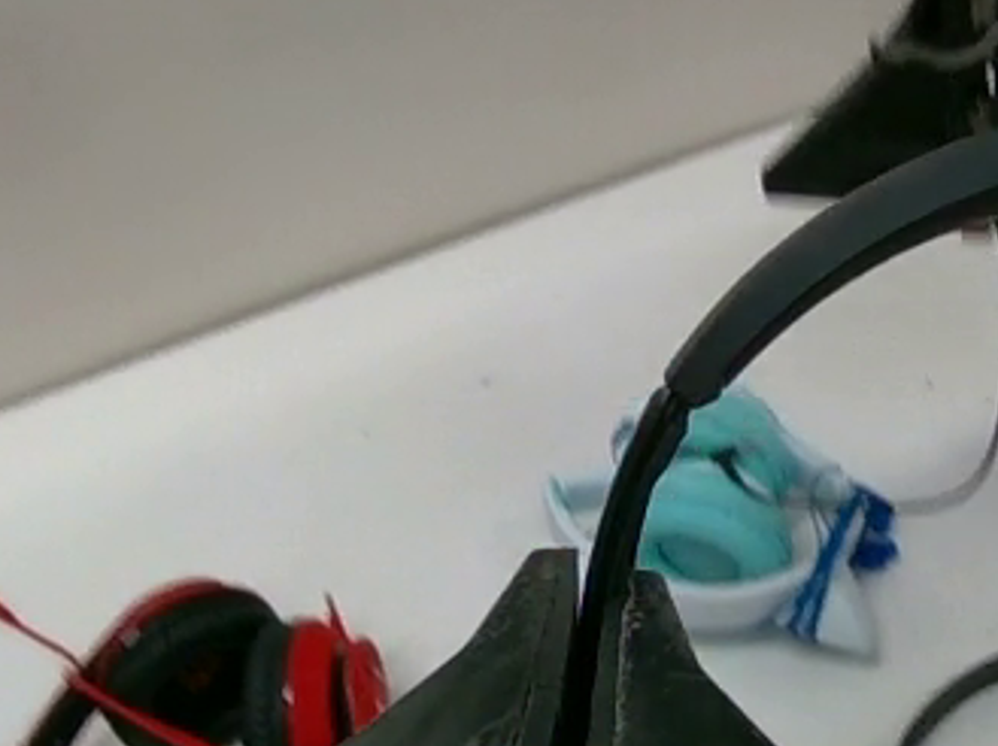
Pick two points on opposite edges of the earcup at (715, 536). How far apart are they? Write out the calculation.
Physical span ≈ 5.9 cm
Edge pixels: (715, 465), (715, 583)
Span in pixels = 583 − 465 = 118 px
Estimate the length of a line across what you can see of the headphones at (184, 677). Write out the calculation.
Physical span ≈ 14.3 cm
Edge pixels: (68, 677), (383, 677)
Span in pixels = 383 − 68 = 315 px
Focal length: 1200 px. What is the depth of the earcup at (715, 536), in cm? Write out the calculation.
Depth = focal length × physical span / span in pixels = 1200 × 5.9 / 118 = 60.0 cm
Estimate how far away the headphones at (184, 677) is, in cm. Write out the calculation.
Depth = focal length × physical span / span in pixels = 1200 × 14.3 / 315 = 54.5 cm
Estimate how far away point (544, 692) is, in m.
0.10
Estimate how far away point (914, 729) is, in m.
0.57
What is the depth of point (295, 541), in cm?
67.5
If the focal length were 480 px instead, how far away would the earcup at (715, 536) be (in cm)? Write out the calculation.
Depth = focal length × physical span / span in pixels = 480 × 5.9 / 118 = 24.0 cm
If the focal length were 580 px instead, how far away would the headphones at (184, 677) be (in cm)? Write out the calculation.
Depth = focal length × physical span / span in pixels = 580 × 14.3 / 315 = 26.3 cm
